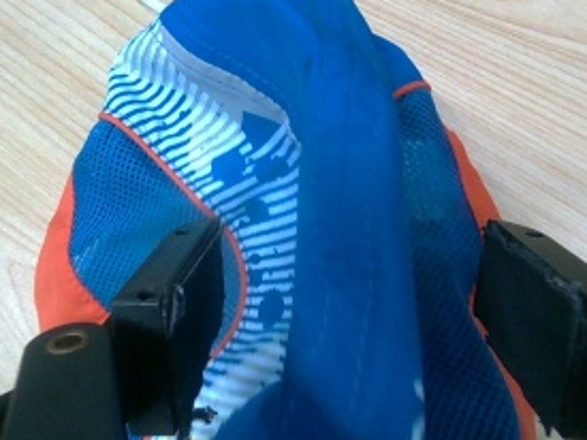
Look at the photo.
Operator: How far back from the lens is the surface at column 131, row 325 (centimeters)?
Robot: Somewhere near 7.0 cm.
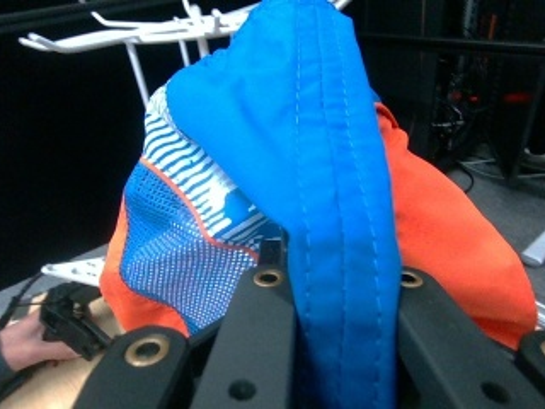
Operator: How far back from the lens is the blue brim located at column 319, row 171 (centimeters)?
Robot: Somewhere near 7.8 cm.
